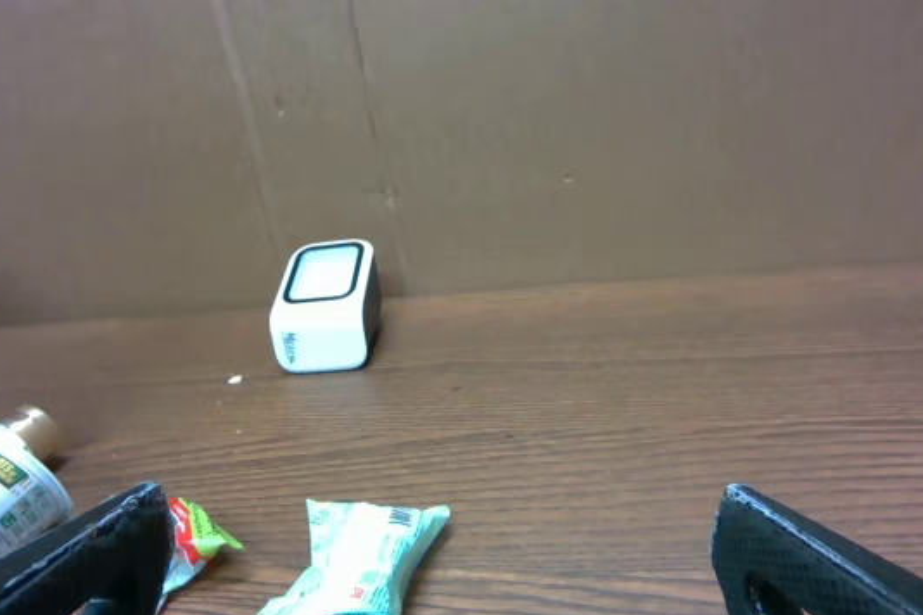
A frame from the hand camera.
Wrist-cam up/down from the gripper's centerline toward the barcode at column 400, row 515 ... Down.
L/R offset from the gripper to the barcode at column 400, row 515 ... Left by 0.9 in.
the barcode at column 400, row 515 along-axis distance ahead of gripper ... 6.1 in.
